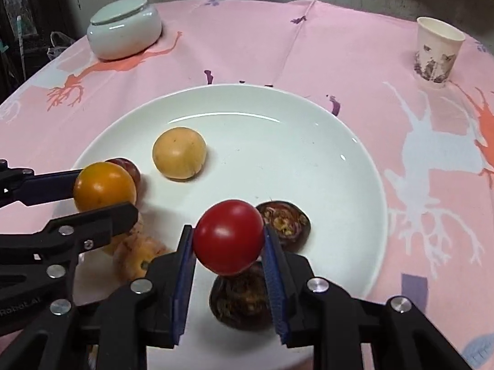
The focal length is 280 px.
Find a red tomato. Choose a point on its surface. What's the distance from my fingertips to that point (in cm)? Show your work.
Where the fingertips would meet: pixel (232, 239), depth ≈ 12.9 cm
Red tomato: pixel (230, 231), depth ≈ 10.1 cm
Ahead = object depth − fingertip depth = 10.1 − 12.9 = -2.8 cm
Right of the fingertips ≈ -0.1 cm
Down from the fingertips ≈ -1.1 cm
Total distance = √(ahead² + right² + down²) = √((-2.8)² + (-0.1)² + (-1.1)²) = 3.0 cm
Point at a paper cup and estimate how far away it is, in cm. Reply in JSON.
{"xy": [439, 39], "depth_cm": 24.6}
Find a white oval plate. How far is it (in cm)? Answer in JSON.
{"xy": [273, 146], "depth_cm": 24.8}
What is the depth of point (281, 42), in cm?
38.8
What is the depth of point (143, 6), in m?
0.407
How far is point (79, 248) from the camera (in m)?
0.105
